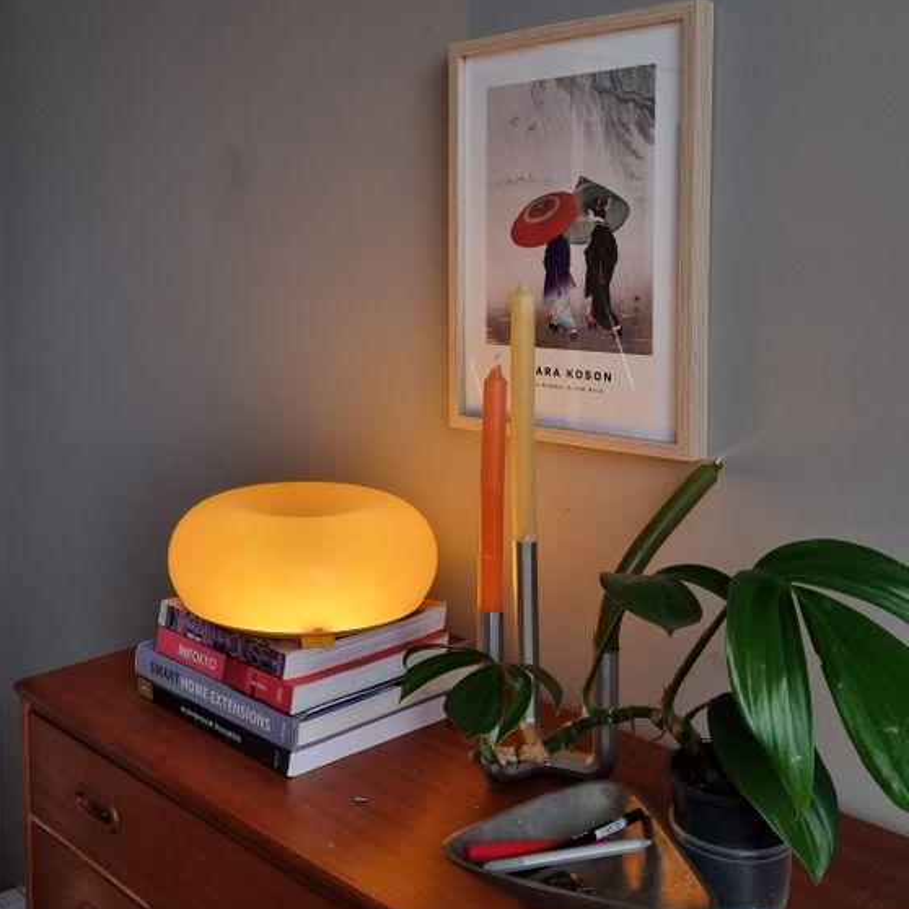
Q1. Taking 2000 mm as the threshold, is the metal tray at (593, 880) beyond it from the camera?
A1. no

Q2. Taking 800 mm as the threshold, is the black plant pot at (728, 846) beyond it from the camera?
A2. yes

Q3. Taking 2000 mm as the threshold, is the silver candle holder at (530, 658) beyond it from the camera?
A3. no

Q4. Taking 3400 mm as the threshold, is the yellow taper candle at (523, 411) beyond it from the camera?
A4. no

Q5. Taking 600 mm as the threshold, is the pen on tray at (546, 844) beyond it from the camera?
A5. yes

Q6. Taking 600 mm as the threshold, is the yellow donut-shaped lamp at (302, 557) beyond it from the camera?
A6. yes

